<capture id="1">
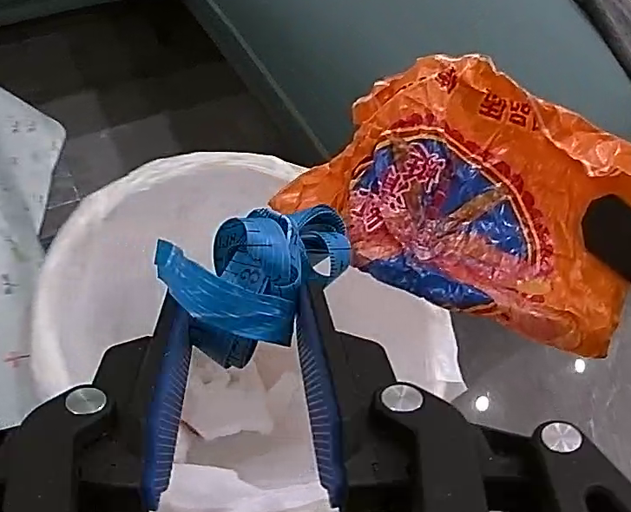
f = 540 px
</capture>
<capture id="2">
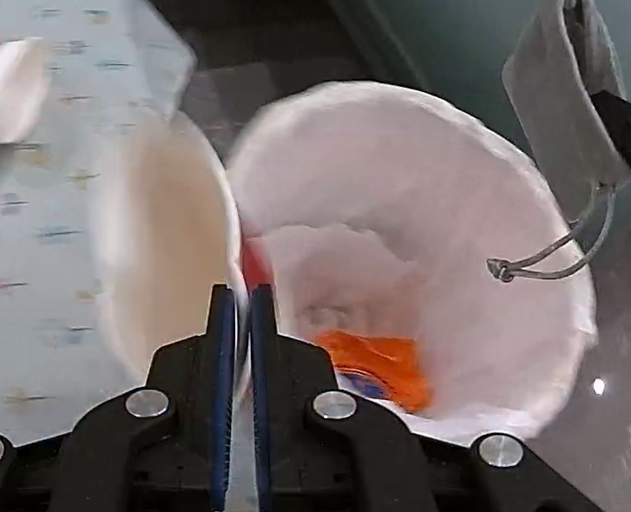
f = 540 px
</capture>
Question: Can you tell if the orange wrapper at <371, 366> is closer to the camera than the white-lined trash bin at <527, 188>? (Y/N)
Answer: N

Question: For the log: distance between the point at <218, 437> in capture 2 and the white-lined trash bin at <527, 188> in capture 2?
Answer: approx. 34.3 cm

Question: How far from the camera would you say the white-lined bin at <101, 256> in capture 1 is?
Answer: approx. 32.3 cm

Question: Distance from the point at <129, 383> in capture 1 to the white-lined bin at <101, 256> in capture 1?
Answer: approx. 26.3 cm

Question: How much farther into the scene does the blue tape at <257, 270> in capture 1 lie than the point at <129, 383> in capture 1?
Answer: approx. 3.8 cm

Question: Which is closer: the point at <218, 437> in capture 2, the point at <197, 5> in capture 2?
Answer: the point at <218, 437> in capture 2

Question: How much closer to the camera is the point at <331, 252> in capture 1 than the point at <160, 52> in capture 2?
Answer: 34.5 cm

